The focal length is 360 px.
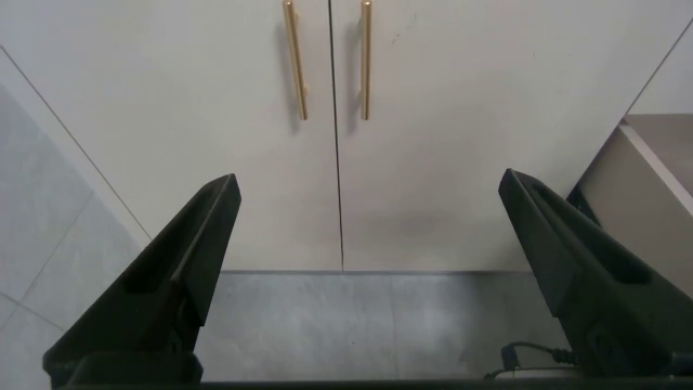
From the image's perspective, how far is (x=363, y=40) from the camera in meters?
0.353

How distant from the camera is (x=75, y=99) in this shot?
44.7 cm

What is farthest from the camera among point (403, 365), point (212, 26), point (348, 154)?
point (403, 365)

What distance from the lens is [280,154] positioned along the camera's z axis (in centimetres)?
51.1

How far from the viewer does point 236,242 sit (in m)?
0.689

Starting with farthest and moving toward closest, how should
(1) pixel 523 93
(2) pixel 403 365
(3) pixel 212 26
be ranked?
(2) pixel 403 365
(1) pixel 523 93
(3) pixel 212 26

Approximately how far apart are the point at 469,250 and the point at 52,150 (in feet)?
2.359

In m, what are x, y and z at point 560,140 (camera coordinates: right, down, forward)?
(0.301, -0.081, 0.491)

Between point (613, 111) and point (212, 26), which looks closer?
point (212, 26)

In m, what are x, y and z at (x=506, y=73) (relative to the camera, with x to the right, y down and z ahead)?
(0.189, -0.147, 0.412)

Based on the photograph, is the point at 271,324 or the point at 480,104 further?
the point at 271,324

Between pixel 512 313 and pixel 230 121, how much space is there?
739 millimetres

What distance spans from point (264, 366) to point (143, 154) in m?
0.496

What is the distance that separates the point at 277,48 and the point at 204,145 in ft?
0.620

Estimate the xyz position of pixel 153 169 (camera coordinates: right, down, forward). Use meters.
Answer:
(-0.291, -0.044, 0.538)

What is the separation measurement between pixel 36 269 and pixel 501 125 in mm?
673

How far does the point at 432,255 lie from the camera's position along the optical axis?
2.354 ft

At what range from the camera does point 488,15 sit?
1.192 ft

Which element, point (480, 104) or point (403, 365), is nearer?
point (480, 104)

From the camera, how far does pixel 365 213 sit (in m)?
0.617

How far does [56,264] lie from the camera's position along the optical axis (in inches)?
20.77

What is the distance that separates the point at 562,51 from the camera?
0.392 m

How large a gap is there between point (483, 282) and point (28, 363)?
86.5cm
